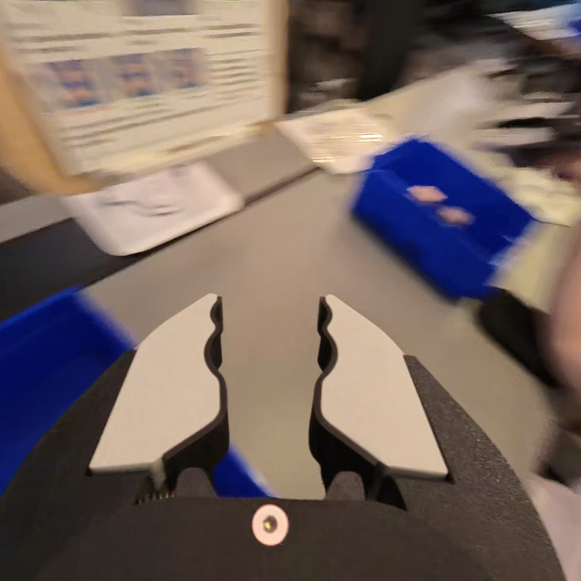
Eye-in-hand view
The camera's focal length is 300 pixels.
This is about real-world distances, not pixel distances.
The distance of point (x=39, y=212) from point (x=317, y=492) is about 0.52 m.
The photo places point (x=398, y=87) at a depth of 1.43 m.
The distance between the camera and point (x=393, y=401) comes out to 0.08 m.
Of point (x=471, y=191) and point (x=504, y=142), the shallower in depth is point (x=504, y=142).
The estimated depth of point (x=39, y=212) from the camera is 0.41 m.
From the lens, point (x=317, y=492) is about 0.32 m away.
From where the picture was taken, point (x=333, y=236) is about 0.56 m away.
